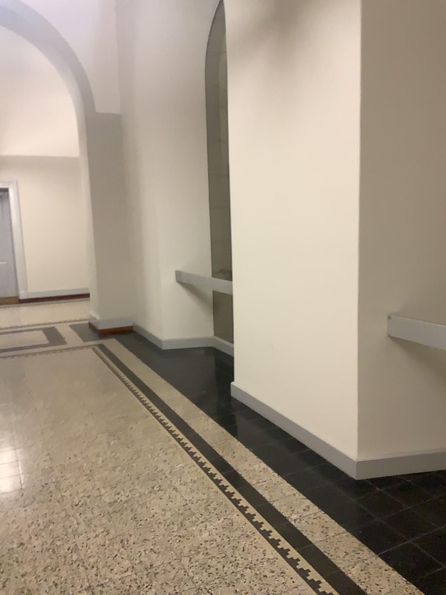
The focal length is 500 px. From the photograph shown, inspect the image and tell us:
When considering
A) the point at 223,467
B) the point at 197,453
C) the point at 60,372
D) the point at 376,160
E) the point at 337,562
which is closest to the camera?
the point at 337,562

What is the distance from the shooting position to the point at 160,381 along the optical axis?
4.68 metres

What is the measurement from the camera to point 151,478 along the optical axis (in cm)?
296

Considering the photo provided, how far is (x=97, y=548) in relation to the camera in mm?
2346

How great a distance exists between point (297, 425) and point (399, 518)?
3.36 ft

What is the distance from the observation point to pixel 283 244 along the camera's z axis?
343 centimetres

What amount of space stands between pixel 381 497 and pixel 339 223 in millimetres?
1527

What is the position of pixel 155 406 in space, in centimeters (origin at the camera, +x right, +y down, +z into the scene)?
(-55, 95, 408)

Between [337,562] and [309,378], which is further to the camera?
[309,378]

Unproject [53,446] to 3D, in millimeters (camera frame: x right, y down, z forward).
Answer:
(-1163, 1070, 3426)

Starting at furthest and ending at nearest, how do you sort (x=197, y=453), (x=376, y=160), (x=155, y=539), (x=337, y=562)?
1. (x=197, y=453)
2. (x=376, y=160)
3. (x=155, y=539)
4. (x=337, y=562)

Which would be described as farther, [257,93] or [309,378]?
[257,93]

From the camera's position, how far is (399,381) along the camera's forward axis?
9.54 feet

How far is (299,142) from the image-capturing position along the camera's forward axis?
3.13 metres

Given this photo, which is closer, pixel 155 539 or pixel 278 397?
pixel 155 539

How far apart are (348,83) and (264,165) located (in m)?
0.97

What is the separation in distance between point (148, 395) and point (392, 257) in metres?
2.48

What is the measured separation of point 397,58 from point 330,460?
92.4 inches

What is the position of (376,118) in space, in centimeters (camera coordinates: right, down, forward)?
(84, -93, 269)

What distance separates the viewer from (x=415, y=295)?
2834mm

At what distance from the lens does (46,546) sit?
2.37m

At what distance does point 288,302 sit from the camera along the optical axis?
3.44m

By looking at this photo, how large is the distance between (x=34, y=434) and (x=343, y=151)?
2874 millimetres
